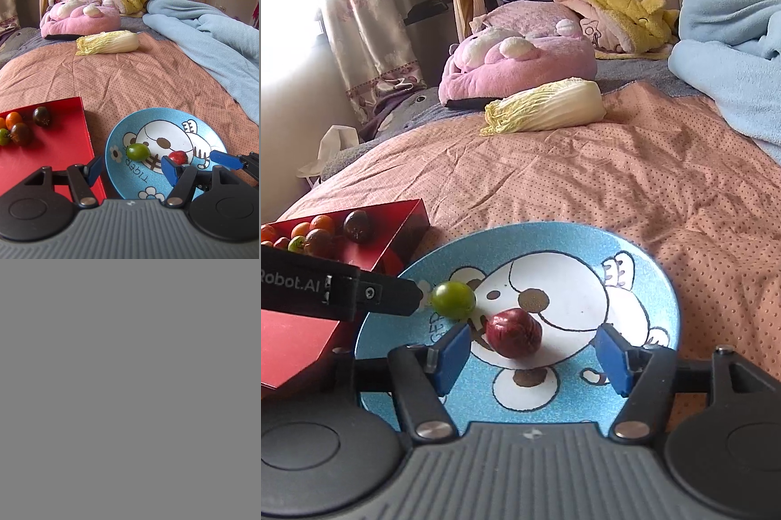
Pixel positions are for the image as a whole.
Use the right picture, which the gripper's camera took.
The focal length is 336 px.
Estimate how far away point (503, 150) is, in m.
0.467
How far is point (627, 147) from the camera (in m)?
0.383
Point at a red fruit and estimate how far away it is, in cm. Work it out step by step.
Location: (513, 332)
Endpoints: (487, 341), (541, 327)
Apparent size = √((541 - 487)² + (341 - 327)²) = 56 px
Actual size ≈ 3.4 cm
Depth = focal length × actual size / apparent size = 336 × 3.4 / 56 = 20.4 cm
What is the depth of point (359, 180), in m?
0.494
